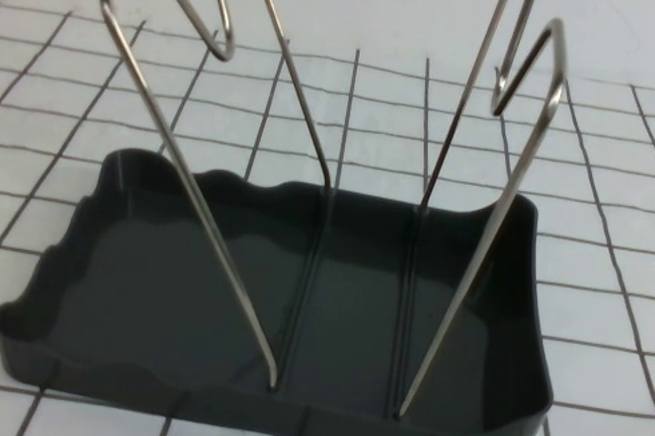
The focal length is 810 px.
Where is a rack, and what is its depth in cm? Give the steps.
Pixel: (213, 297)
Opposite edges: (78, 208), (534, 228)
Apparent size = sqrt((534 - 78)**2 + (228 - 208)**2) = 456 px
Physical size ~ 22.9 cm
Distance = focal length * physical size / apparent size = 810 * 22.9 / 456 = 40.7 cm
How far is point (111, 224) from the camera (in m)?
0.408
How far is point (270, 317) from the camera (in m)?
0.378
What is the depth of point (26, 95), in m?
0.483
